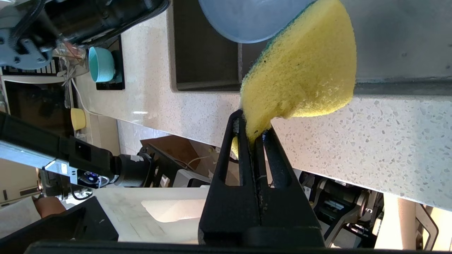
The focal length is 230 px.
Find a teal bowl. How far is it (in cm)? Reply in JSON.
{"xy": [101, 62], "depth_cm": 72.5}
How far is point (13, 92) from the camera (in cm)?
110.8
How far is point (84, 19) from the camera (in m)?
0.290
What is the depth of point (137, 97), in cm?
66.5
